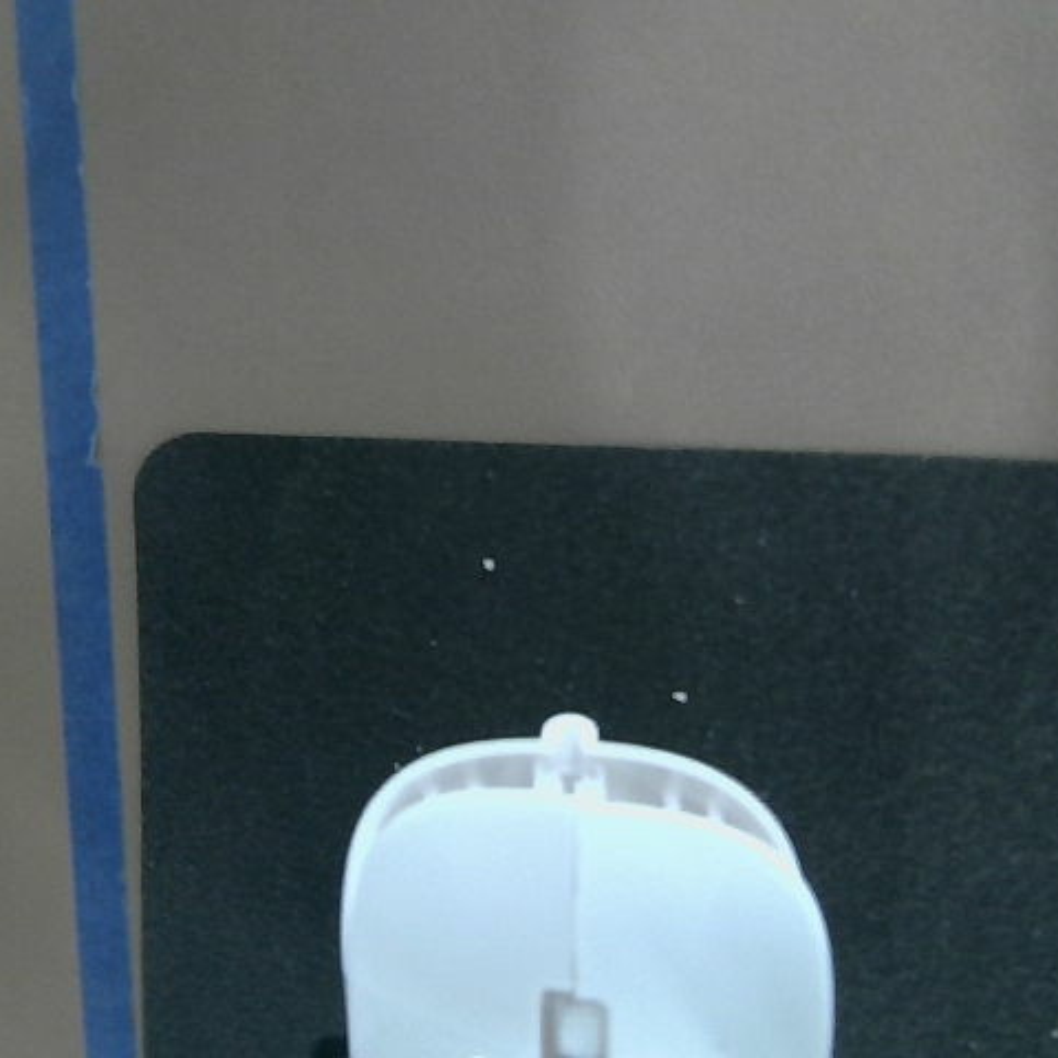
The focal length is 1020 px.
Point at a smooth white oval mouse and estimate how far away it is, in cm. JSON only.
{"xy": [567, 893], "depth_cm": 13.1}
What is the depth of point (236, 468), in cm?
16.5
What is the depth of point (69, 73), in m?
0.161
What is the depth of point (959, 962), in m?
0.156
